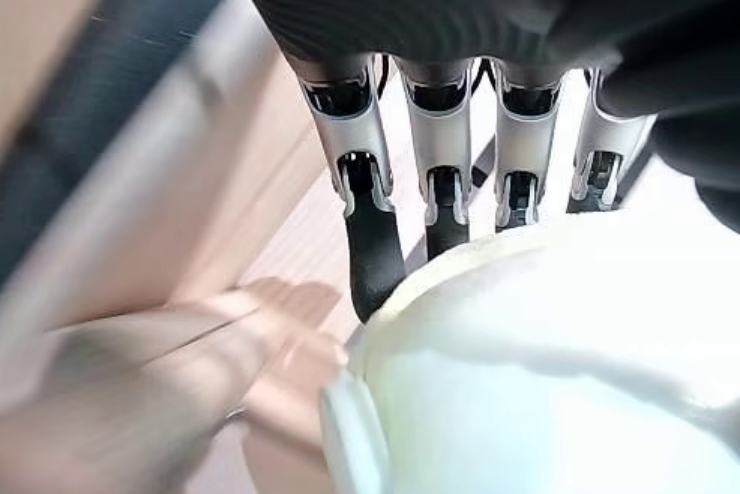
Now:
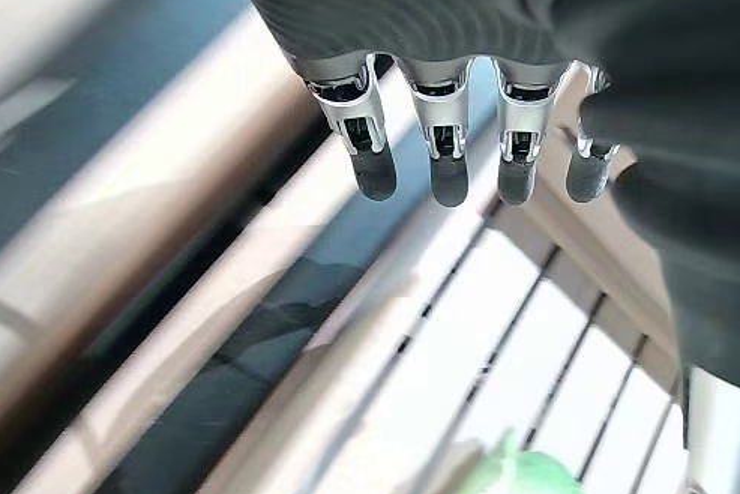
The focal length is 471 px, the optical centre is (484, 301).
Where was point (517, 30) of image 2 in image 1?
on the gripper
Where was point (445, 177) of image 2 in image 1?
moved
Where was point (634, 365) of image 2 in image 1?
out of view
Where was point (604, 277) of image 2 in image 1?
out of view
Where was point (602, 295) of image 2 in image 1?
out of view
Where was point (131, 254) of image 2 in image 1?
out of view
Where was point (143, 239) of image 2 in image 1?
out of view
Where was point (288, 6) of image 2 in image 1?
on the gripper
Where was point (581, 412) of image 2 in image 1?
out of view
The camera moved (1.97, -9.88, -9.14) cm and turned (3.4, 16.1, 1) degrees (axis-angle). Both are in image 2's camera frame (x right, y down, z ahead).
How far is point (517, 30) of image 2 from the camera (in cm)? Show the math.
Same point in image 1: it moves with the camera, so can't triangulate
Estimated depth ≈ 6.8 cm
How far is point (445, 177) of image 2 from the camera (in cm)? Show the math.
Same point in image 1: it moved, so can't triangulate
Estimated depth ≈ 15.8 cm
